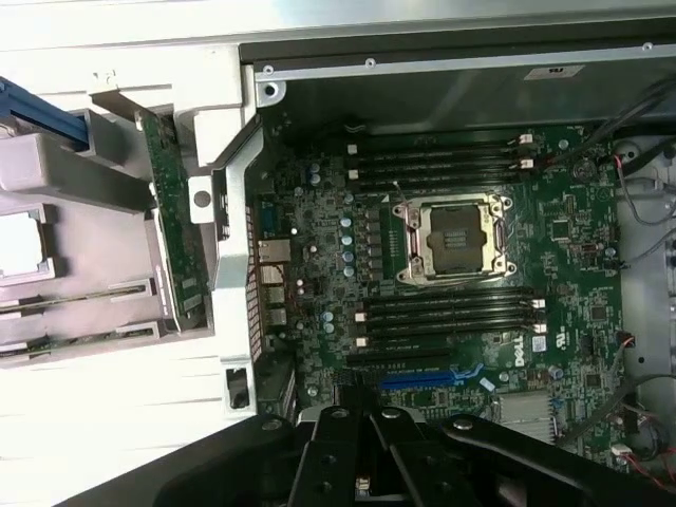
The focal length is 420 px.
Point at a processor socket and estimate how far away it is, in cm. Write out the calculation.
Position in the image: (456, 245)
Opposite edges: (406, 242), (505, 236)
Apparent size = √((505 − 406)² + (242 − 236)²) = 99 px
Real size ≈ 8.4 cm
Depth = focal length × real size ÷ apparent size = 420 × 8.4 ÷ 99 = 35.6 cm
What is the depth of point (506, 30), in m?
0.203
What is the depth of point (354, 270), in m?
0.355
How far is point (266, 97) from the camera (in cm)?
20.5
